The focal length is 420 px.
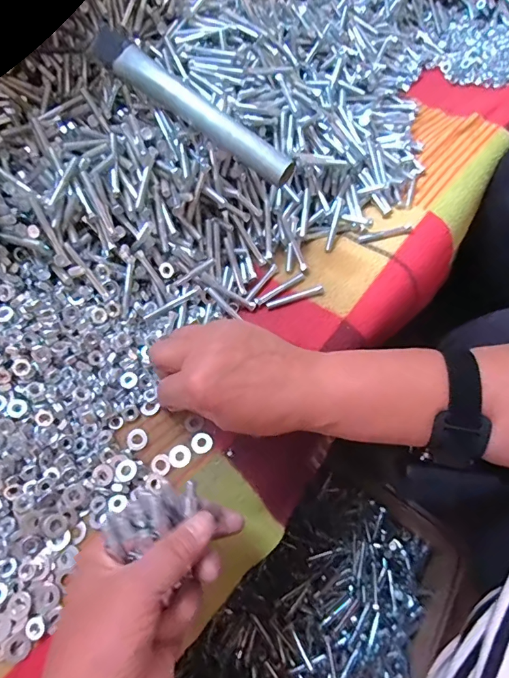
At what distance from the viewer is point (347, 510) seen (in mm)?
644

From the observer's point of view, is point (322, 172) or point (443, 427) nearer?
point (443, 427)

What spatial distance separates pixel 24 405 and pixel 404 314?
35.4cm

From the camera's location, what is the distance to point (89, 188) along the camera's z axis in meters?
0.36

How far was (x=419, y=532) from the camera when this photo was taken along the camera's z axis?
0.64m

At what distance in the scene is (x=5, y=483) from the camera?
319 millimetres

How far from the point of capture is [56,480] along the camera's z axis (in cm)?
32.7

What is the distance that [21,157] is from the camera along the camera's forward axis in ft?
1.30

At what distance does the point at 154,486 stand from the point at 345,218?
12.82 inches

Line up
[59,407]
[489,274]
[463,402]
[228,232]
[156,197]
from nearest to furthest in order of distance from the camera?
[463,402] < [59,407] < [156,197] < [228,232] < [489,274]

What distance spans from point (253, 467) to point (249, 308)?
14.5cm

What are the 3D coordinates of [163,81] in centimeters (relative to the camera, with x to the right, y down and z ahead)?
(-7.8, -22.1, 36.4)

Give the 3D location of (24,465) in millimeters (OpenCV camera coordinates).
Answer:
(-178, 98, 329)

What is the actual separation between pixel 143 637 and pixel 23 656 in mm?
145

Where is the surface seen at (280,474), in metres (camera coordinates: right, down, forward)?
(0.023, 0.118, 0.370)

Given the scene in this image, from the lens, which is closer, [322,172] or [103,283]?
[103,283]

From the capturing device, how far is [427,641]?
53.9 cm

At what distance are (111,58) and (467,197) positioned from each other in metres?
0.40

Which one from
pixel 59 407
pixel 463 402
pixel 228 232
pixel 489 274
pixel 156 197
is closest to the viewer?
pixel 463 402

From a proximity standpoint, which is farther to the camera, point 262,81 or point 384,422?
point 262,81

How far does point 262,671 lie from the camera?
0.54 meters

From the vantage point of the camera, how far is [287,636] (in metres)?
0.54

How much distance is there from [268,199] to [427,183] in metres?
0.20
